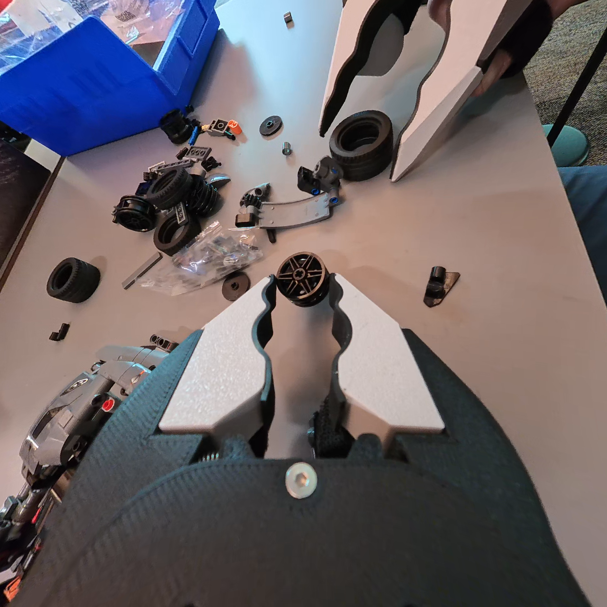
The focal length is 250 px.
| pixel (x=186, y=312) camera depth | 21 centimeters. |
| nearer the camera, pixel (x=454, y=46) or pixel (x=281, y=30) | Pixel (x=454, y=46). |
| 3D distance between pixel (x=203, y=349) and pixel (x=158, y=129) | 38 centimeters. |
